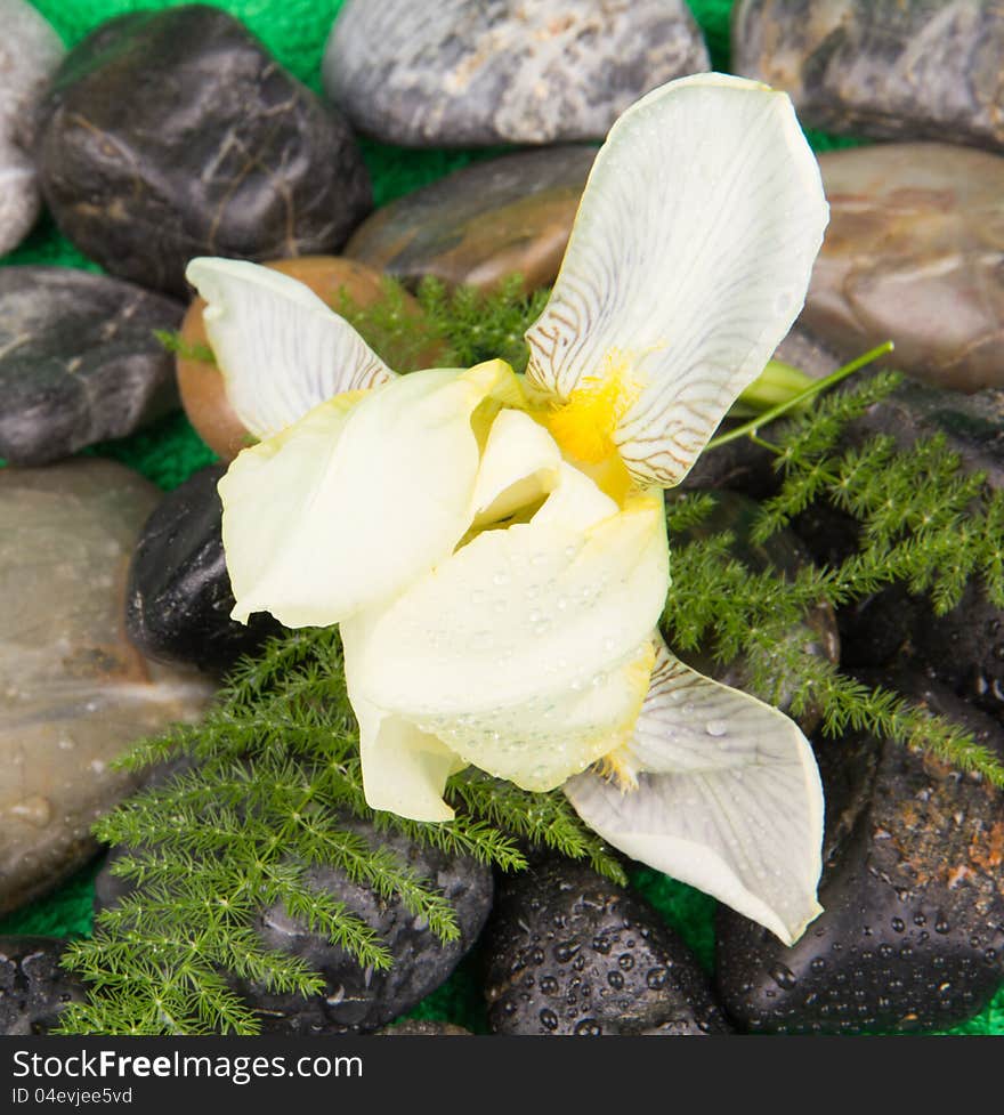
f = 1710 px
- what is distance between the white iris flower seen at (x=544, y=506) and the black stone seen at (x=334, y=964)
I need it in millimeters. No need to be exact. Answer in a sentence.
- It's about 81 mm.
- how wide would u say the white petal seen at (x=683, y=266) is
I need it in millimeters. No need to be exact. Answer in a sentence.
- It's about 28 mm across.
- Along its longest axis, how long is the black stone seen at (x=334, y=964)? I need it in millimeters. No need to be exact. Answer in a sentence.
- It comes to about 55 mm.
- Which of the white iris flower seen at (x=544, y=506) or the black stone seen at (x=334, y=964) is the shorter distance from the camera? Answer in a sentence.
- The white iris flower is nearer.
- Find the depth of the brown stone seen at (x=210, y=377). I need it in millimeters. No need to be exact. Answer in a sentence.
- Its depth is about 269 mm.
